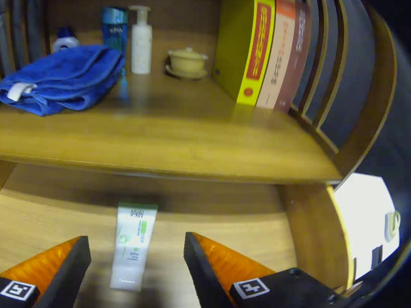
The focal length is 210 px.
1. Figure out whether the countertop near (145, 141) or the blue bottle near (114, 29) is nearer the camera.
That's the countertop.
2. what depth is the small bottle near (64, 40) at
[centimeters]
About 34.0 centimeters from the camera.
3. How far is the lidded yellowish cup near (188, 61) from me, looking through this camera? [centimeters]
Roughly 42.8 centimeters.
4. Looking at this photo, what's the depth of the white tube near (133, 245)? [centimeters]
The depth is 22.0 centimeters.
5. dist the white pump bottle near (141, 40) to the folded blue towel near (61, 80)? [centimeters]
Best guess: 25.2 centimeters.
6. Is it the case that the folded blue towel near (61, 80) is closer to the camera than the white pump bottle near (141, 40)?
Yes
